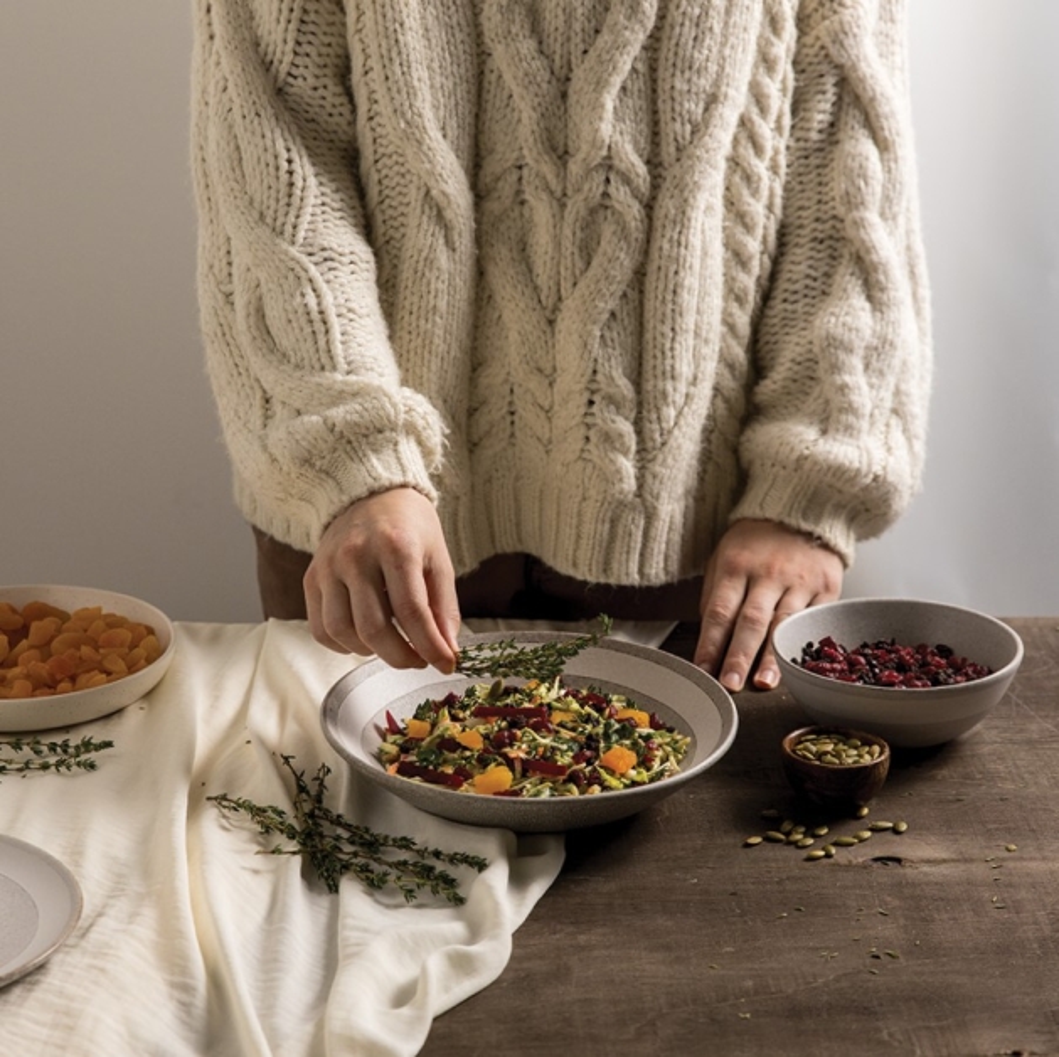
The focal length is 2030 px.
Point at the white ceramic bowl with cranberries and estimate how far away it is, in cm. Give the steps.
Location: (898, 667)
Edge pixels: (776, 658), (1014, 674)
Span in pixels = sqrt((1014 - 776)**2 + (674 - 658)**2) = 239 px
Physical span ~ 15.7 cm
Distance from the camera = focal length * physical span / span in pixels = 2030 * 15.7 / 239 = 133.4 cm
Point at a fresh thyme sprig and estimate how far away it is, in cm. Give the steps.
Location: (352, 844)
Edge pixels: (211, 796), (463, 897)
Span in pixels = sqrt((463 - 211)**2 + (897 - 796)**2) = 271 px
Physical span ~ 16.1 cm
Distance from the camera = focal length * physical span / span in pixels = 2030 * 16.1 / 271 = 120.6 cm
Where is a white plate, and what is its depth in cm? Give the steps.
Location: (585, 669)
Edge pixels: (329, 739), (736, 722)
Span in pixels = sqrt((736 - 329)**2 + (739 - 722)**2) = 407 px
Physical span ~ 26.4 cm
Distance from the camera = focal length * physical span / span in pixels = 2030 * 26.4 / 407 = 131.7 cm
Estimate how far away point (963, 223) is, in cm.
206.3
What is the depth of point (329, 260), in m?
1.447
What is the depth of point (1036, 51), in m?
1.994
